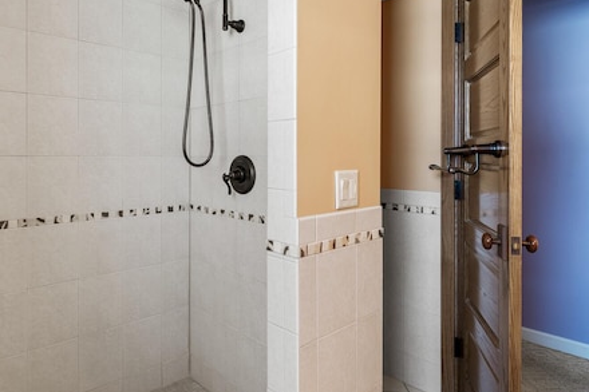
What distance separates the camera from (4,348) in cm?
158

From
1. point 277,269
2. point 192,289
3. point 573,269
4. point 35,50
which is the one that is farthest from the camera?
point 573,269

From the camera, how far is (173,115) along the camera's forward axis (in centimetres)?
208

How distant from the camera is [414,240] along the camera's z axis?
2.26 meters

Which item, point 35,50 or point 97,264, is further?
point 97,264

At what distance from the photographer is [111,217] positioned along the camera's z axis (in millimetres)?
1876

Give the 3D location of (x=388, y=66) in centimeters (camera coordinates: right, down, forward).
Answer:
(51, -72, 227)

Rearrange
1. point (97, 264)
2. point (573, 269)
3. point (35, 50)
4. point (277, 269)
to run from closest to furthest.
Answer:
point (277, 269) < point (35, 50) < point (97, 264) < point (573, 269)

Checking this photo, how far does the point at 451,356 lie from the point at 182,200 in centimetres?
156

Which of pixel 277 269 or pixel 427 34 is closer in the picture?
pixel 277 269

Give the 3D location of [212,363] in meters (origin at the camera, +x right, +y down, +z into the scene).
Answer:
(-0.44, 0.86, 2.15)

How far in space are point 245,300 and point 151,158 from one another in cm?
85

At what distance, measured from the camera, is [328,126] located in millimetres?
1347

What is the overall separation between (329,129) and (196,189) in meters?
1.07

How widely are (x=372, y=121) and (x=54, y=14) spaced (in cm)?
143

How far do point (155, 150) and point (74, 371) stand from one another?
3.57ft

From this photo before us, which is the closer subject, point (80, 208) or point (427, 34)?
point (80, 208)

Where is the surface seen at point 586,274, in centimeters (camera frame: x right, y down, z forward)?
(173, 46, 272)

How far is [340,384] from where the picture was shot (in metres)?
1.47

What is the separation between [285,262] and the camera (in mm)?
1288

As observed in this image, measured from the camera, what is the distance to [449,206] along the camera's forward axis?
2101 millimetres

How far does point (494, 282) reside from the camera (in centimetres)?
155

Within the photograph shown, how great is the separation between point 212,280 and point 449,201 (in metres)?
1.25
